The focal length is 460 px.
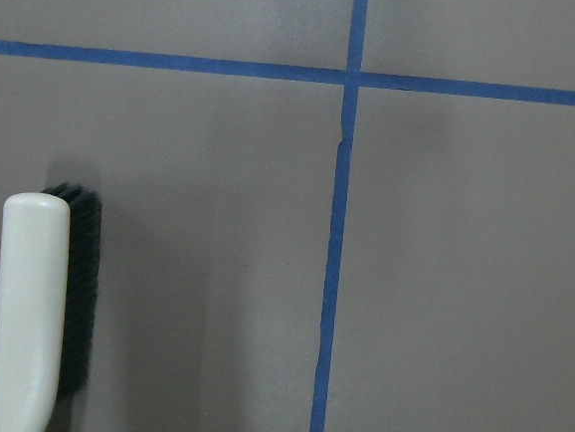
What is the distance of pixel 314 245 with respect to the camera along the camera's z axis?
1.070ft

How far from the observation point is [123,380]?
1.099 feet

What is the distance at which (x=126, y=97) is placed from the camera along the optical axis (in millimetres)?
324

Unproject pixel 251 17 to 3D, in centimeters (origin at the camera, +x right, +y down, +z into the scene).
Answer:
(-2.5, -13.8, 31.8)

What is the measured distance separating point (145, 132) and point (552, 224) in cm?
29.3

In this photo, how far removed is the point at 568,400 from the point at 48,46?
0.45m

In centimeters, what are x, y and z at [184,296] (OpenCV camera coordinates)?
(-7.4, 5.7, 33.1)

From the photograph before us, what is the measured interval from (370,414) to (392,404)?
0.056ft

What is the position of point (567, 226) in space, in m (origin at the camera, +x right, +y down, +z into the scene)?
(0.196, 0.007, 0.321)

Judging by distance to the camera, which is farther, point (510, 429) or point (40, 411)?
point (510, 429)

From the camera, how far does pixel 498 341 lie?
0.33m

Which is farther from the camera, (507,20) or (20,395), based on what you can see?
(507,20)

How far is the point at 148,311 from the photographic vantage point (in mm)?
332

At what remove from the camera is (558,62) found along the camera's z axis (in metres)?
0.31

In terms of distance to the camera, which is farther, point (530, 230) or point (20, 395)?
point (530, 230)

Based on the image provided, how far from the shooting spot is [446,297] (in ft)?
1.07

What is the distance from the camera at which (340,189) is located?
0.32 m

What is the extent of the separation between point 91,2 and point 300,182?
0.19 m

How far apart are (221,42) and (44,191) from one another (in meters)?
0.16

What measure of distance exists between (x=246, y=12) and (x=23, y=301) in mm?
236

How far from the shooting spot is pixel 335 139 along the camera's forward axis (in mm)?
322
